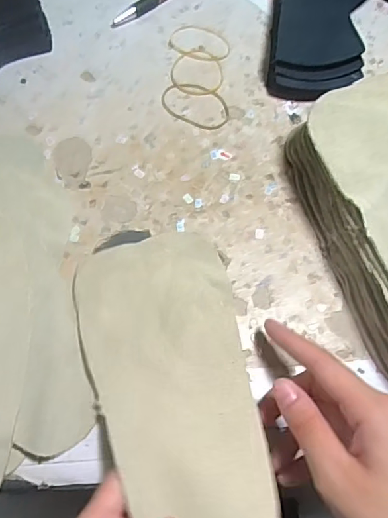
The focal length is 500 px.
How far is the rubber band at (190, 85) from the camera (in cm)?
40.1
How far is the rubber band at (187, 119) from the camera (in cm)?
38.9
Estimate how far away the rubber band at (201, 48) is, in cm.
41.2
